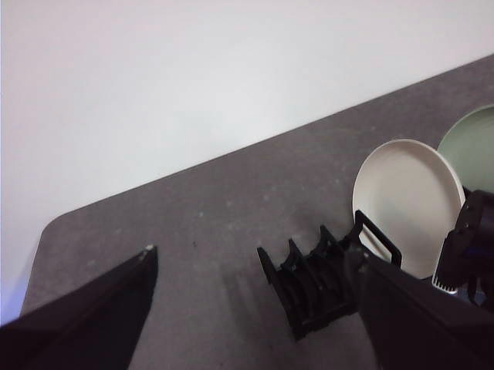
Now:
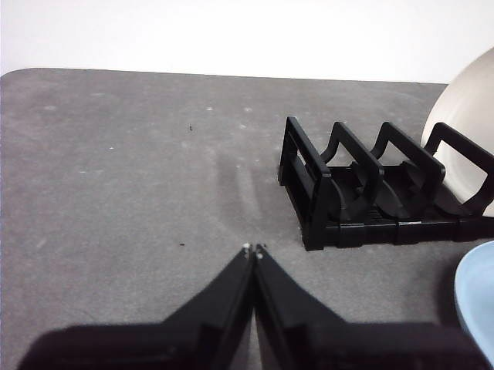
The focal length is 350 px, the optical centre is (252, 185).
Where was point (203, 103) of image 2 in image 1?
[195, 209]
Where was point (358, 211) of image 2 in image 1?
[318, 308]
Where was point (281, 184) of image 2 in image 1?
[269, 282]
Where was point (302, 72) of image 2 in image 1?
[260, 135]
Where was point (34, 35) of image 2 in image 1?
[48, 194]
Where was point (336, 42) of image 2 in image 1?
[277, 106]
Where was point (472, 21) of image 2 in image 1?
[381, 46]
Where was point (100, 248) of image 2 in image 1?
out of view
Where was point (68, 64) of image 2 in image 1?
[81, 202]
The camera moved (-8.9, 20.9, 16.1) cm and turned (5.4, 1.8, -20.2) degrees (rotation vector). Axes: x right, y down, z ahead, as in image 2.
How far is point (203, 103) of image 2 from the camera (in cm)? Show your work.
Match in image 1: (195, 209)
Lens distortion: small
Corrected for the turn = (195, 209) rotated by (-5.4, -1.8, 20.2) degrees = (173, 218)
Shift in y = 218 − 103 = 115 px
Pixels from centre = 218 − 185 = 33 px
Depth = (focal length × move down − pixels from centre × move ahead) / shift = (350 × 20.9 − 33 × 16.1) / 115 = (7315 − 531.3) / 115 = 6783.7 / 115 = 59.0 cm
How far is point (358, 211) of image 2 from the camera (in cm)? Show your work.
Match in image 1: (318, 308)
Lens distortion: small
Corrected for the turn = (318, 308) rotated by (-5.4, -1.8, 20.2) degrees = (255, 359)
Shift in y = 359 − 211 = 148 px
Pixels from centre = 359 − 185 = 174 px
Depth = (focal length × move down − pixels from centre × move ahead) / shift = (350 × 20.9 − 174 × 16.1) / 148 = (7315 − 2801.4) / 148 = 4513.6 / 148 = 30.5 cm
